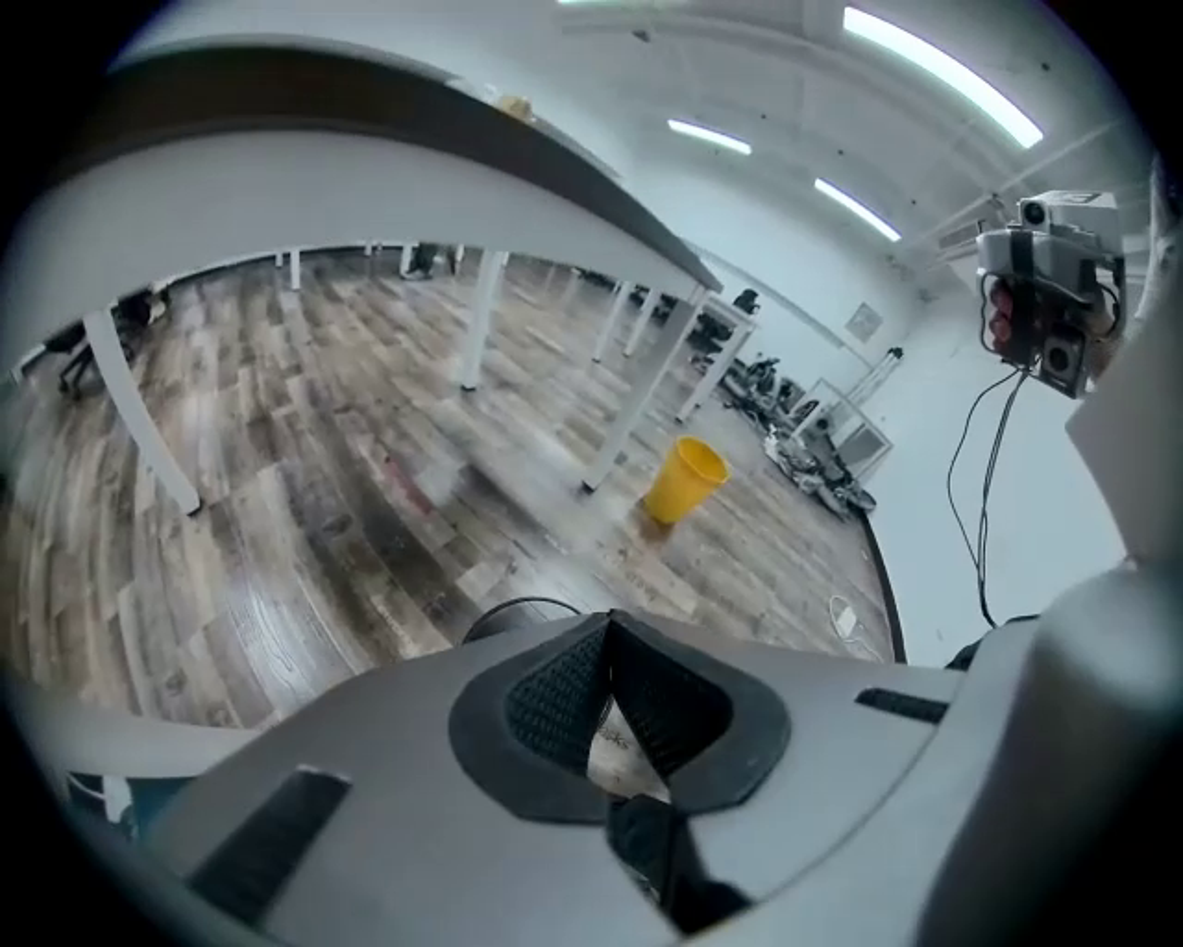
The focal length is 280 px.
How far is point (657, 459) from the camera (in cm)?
138.2
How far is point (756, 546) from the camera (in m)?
1.260
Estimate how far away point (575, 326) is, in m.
2.343
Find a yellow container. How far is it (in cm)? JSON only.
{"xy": [684, 479], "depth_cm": 92.6}
